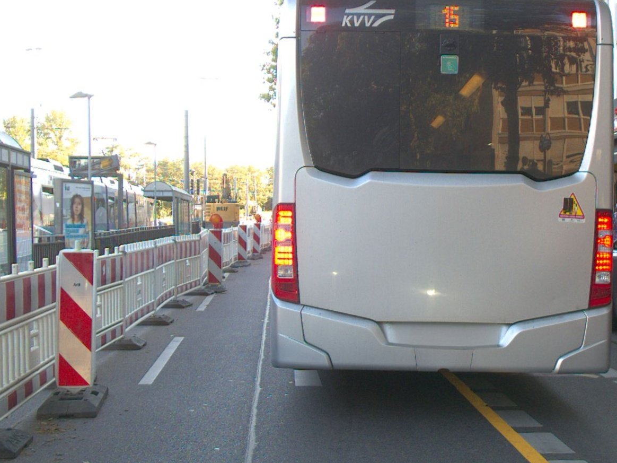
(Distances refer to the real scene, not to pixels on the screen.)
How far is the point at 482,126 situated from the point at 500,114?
0.15 metres

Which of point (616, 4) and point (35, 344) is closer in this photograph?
point (616, 4)

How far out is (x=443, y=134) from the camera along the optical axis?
591 centimetres

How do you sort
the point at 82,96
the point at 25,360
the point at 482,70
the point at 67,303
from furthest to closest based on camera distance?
the point at 82,96 → the point at 67,303 → the point at 25,360 → the point at 482,70

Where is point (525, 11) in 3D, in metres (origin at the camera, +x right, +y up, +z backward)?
(1.54, 1.49, -5.97)

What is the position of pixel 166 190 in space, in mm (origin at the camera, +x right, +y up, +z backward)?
(-7582, 2105, -46334)

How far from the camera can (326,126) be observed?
6082mm

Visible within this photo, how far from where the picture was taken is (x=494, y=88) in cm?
598

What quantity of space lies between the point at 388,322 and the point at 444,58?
1831mm

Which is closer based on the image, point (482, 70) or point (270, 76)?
point (482, 70)

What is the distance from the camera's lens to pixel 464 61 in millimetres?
6000

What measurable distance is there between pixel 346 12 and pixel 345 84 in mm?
482

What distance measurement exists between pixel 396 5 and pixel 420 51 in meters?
0.37

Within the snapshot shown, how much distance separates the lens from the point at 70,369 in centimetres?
686

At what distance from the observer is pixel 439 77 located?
19.7 feet

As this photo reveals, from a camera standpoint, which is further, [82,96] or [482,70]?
[82,96]

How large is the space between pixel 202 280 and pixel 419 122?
10943 millimetres

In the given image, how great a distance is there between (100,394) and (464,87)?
3.65 metres

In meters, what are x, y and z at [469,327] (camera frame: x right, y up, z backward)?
(1.15, -0.65, -6.08)

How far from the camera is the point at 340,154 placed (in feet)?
19.9

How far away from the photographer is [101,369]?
852 cm

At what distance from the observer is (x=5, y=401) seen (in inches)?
232

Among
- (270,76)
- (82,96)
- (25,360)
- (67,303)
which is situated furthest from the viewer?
(270,76)
